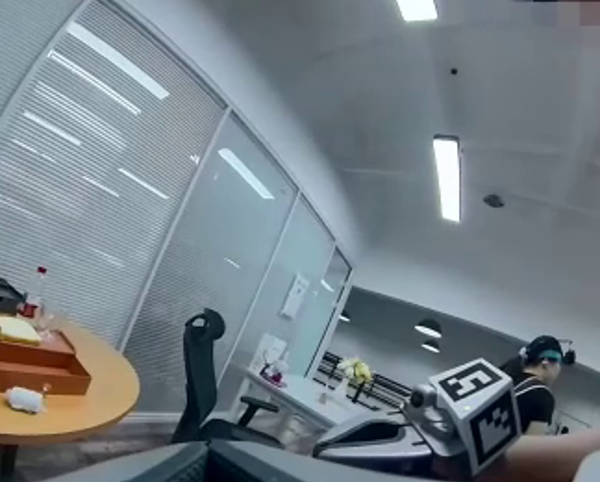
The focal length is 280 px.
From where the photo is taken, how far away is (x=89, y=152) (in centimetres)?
115.1

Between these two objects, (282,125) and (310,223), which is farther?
(310,223)

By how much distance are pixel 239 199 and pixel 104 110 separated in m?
1.140

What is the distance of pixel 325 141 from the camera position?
3132mm

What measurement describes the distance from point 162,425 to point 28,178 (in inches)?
77.58

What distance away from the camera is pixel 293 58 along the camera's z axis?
2.410m

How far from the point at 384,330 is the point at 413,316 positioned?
552 millimetres

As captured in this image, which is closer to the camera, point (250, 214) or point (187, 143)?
point (187, 143)

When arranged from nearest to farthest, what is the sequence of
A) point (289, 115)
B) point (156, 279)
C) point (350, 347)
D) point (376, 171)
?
1. point (156, 279)
2. point (289, 115)
3. point (376, 171)
4. point (350, 347)

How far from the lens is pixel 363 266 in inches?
172.16

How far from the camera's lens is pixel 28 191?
0.903 metres

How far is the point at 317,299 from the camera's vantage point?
11.596 ft

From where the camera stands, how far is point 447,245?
408.3 centimetres

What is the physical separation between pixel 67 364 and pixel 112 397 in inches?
6.39

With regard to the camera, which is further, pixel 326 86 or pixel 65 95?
pixel 326 86

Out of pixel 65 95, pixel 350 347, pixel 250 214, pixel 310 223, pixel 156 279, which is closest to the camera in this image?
pixel 65 95

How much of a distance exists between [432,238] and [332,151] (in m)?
2.001

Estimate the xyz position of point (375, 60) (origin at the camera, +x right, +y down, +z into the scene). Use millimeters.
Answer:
(697, -1510, 2335)

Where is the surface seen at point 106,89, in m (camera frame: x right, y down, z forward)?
(-0.932, -0.860, 1.188)

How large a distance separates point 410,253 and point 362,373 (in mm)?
2651

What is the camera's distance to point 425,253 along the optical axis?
4.159m

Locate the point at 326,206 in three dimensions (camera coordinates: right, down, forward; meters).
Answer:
(0.306, -0.387, 3.324)

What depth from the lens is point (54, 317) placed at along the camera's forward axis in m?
0.523
